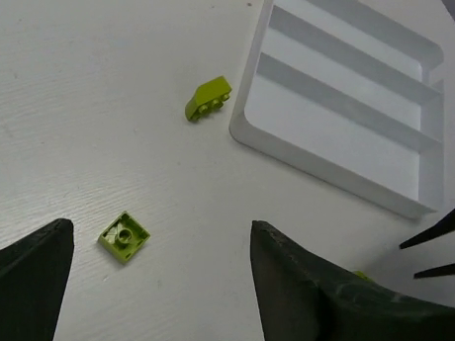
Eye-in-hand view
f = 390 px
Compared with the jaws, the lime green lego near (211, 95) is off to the right.
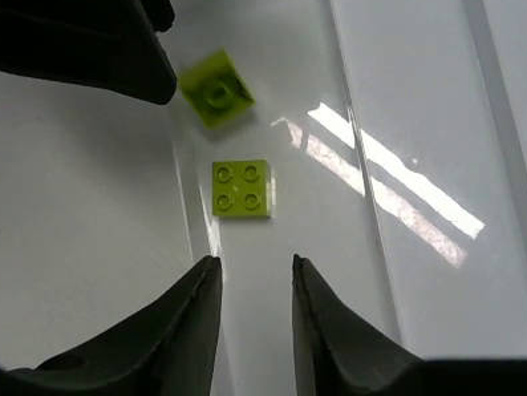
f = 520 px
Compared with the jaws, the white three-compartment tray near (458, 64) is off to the right.
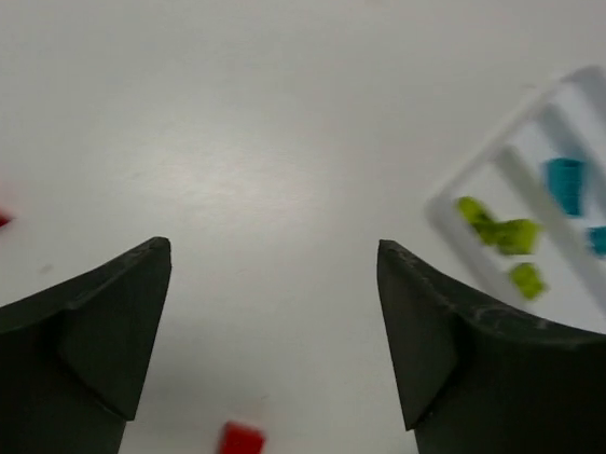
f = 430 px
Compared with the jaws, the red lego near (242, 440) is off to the left.
